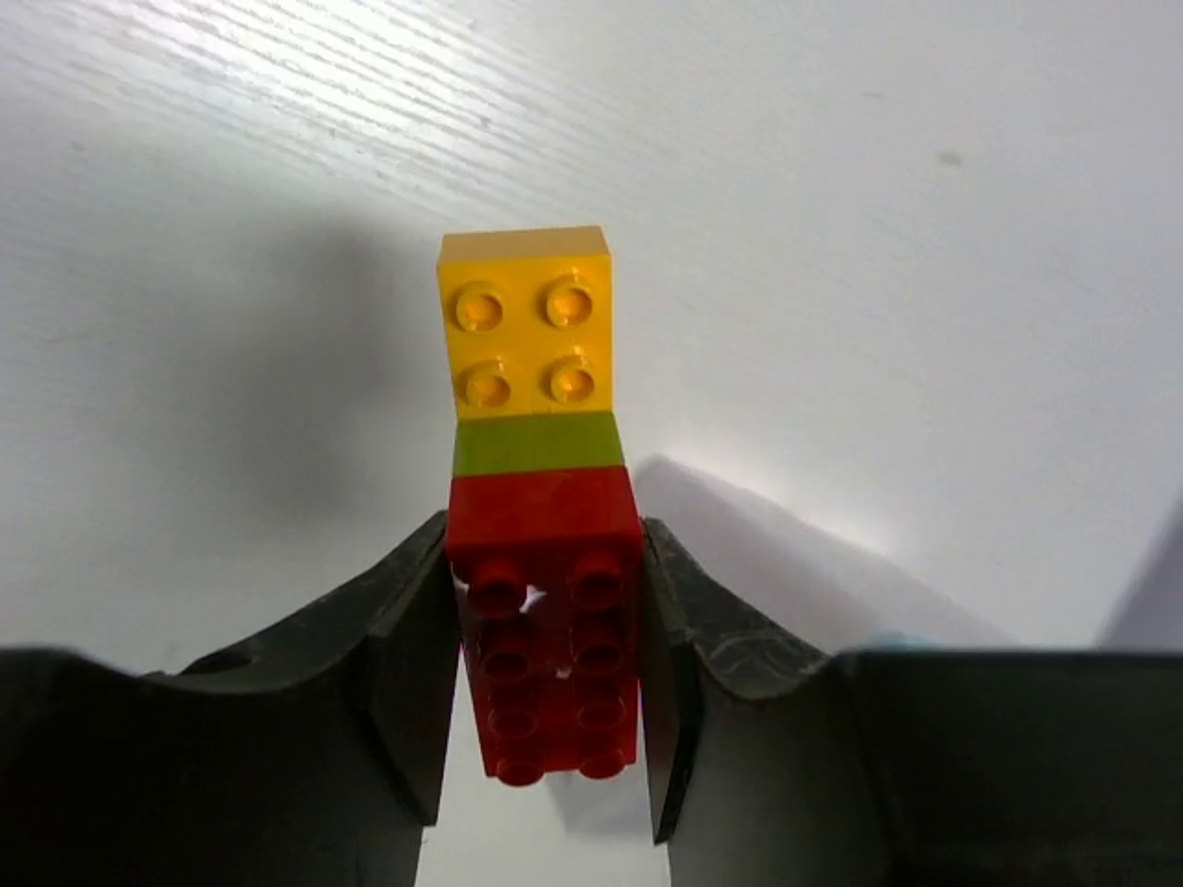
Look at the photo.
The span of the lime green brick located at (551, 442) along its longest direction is 3.0 centimeters.
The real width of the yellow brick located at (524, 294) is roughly 3.0 centimeters.
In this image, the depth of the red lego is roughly 11.8 centimeters.
